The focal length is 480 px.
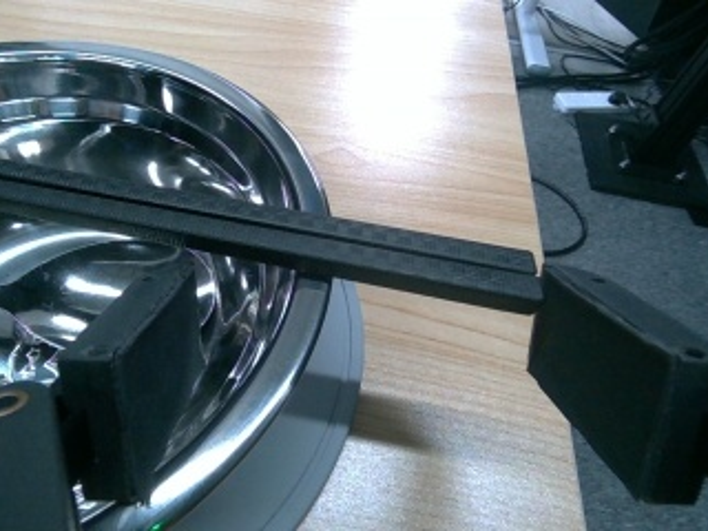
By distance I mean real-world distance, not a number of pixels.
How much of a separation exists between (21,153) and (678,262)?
1249 mm

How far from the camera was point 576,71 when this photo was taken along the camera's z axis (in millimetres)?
1491

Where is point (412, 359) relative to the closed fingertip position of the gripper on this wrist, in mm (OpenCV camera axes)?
(15, 21, 31)

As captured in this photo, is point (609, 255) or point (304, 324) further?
point (609, 255)

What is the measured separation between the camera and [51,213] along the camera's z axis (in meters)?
0.085

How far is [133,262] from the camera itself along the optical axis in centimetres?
11.8

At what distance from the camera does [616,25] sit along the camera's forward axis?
1.558 m

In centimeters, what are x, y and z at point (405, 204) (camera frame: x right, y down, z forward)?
(1.9, -2.3, 18.2)

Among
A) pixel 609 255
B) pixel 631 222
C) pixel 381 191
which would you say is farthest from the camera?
pixel 631 222

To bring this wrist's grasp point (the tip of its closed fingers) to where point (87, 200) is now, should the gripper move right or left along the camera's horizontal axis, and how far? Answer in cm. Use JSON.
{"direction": "left", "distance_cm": 5.1}

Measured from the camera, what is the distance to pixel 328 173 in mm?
186

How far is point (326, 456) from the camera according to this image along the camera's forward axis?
4.73 inches

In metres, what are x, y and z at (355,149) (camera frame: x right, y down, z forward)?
(0.000, -0.047, 0.197)

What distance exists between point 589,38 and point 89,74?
180.2 centimetres

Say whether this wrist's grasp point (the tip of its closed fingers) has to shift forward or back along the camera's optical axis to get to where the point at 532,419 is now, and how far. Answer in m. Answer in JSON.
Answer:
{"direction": "forward", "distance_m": 0.025}

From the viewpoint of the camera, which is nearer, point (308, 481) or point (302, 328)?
point (302, 328)

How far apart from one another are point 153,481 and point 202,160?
0.093 m

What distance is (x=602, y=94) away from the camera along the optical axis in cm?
141.9

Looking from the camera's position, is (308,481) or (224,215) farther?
(308,481)

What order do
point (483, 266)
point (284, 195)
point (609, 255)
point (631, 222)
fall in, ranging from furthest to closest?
point (631, 222)
point (609, 255)
point (284, 195)
point (483, 266)

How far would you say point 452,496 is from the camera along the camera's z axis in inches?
4.81

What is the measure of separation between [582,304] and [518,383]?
74mm

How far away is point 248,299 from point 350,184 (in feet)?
0.256

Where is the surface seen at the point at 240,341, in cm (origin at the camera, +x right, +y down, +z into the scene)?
(-2.7, 1.8, 11.4)

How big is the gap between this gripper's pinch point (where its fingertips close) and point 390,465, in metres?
0.047

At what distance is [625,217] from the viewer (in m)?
1.153
